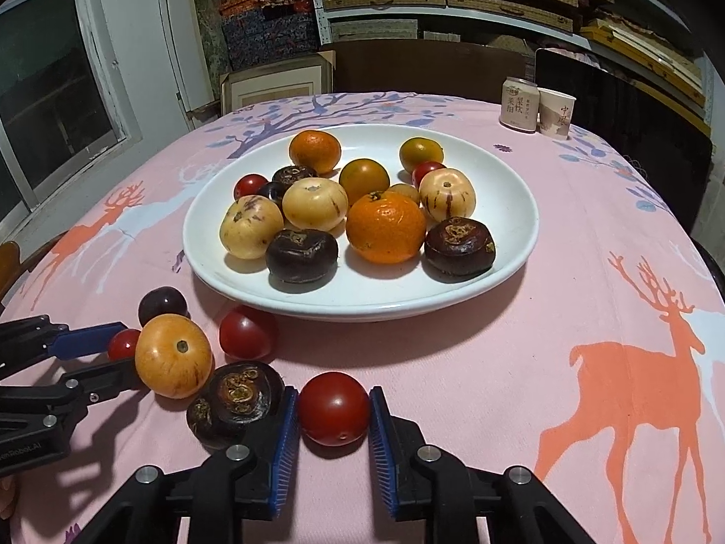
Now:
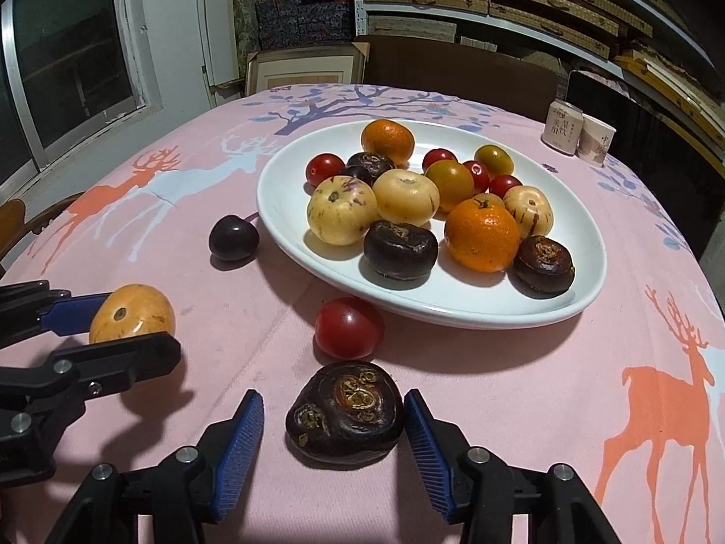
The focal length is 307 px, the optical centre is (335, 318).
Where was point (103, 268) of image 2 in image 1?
[78, 301]
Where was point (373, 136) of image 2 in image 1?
[296, 149]
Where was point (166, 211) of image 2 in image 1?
[128, 245]
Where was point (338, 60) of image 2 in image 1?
[306, 71]
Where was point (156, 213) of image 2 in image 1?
[120, 248]
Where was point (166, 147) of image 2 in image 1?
[134, 183]
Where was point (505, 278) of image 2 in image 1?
[418, 267]
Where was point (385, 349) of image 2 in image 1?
[284, 350]
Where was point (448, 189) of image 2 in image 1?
[355, 188]
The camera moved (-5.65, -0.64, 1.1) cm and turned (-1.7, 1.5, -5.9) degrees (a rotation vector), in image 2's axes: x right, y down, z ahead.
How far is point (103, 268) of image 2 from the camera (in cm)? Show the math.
In image 1: (78, 301)
Lens distortion: too large to triangulate
Estimated depth ≈ 19.6 cm
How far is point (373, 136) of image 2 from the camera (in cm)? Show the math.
In image 1: (296, 149)
Lens distortion: too large to triangulate
Estimated depth ≈ 22.5 cm
